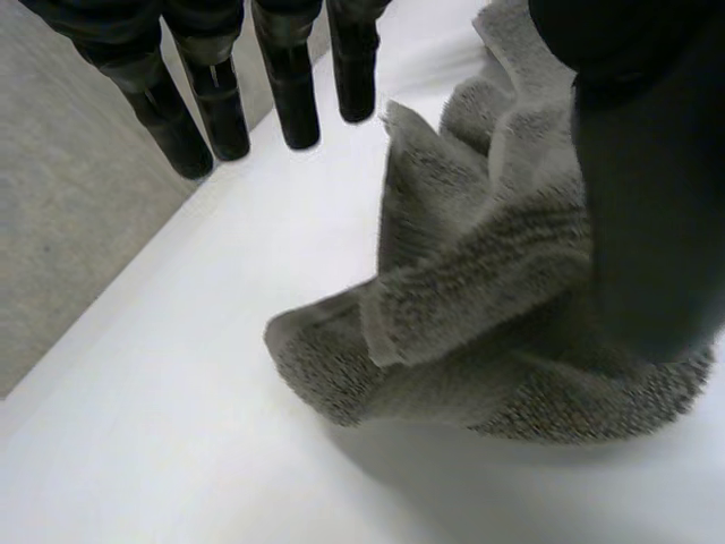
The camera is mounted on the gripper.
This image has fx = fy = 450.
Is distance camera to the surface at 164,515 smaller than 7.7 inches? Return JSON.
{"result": false}
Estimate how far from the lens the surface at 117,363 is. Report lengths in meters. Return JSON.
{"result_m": 0.479}
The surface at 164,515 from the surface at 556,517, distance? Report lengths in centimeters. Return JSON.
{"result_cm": 23.3}
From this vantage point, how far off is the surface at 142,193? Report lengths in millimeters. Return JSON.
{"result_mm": 724}
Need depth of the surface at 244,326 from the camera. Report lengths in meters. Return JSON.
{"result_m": 0.373}
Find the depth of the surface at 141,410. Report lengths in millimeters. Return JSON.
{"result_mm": 378}
